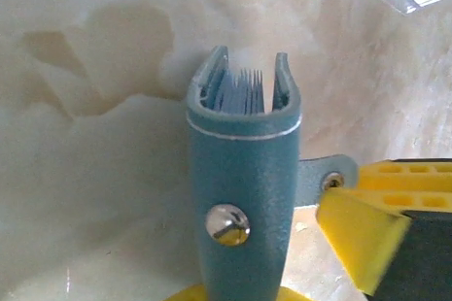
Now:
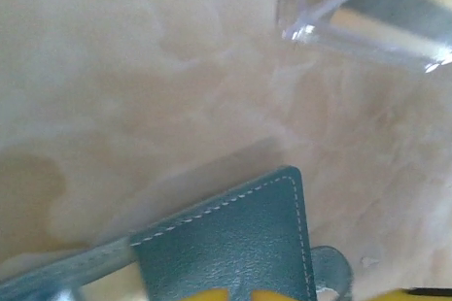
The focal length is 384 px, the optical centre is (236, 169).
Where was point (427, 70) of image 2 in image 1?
[407, 11]
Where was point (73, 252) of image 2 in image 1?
[171, 102]
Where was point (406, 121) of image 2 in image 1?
[388, 54]
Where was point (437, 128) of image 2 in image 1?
[406, 67]
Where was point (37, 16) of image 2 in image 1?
out of view
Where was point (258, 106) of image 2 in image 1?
[298, 10]
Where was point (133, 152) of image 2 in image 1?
[218, 26]
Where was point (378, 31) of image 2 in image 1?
out of view
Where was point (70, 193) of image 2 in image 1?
[175, 49]
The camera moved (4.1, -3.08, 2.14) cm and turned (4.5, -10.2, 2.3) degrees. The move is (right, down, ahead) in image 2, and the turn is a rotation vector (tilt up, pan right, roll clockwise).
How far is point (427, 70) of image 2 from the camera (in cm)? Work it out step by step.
In image 1: (407, 11)
Lens distortion: small
Without the rotation = (407, 11) rotated by (-4.5, 10.2, -2.3) degrees = (483, 23)
Parallax in x = 483 - 427 = 56 px
Pixels from centre = 483 - 236 = 247 px
Depth = (focal length × move right - pixels from centre × move ahead) / parallax = (384 × 4.1 - 247 × 2.14) / 56 = (1574.4 - 528.58) / 56 = 1045.82 / 56 = 18.7 cm
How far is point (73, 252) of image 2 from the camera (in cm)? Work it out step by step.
In image 1: (171, 102)
Lens distortion: small
Without the rotation = (171, 102) rotated by (-4.5, 10.2, -2.3) degrees = (238, 135)
Parallax in x = 238 - 73 = 165 px
Pixels from centre = 238 - 236 = 2 px
Depth = (focal length × move right - pixels from centre × move ahead) / parallax = (384 × 4.1 - 2 × 2.14) / 165 = (1574.4 - 4.28) / 165 = 1570.12 / 165 = 9.5 cm
